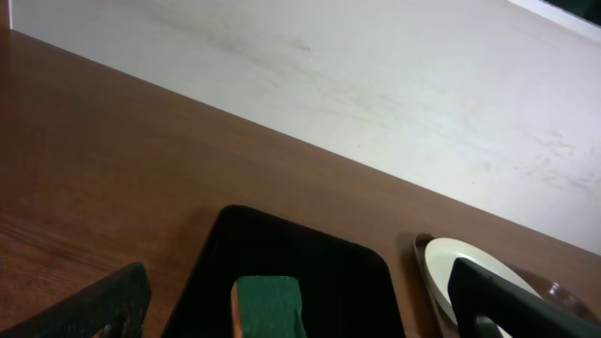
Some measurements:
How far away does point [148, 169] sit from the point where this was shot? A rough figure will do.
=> Approx. 15 inches
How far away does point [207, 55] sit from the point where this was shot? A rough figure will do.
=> Approx. 23 inches
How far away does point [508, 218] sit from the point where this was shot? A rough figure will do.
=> Approx. 28 inches
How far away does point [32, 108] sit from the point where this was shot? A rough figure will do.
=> Approx. 16 inches
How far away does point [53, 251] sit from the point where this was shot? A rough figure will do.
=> Approx. 10 inches
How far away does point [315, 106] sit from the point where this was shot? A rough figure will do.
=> Approx. 24 inches
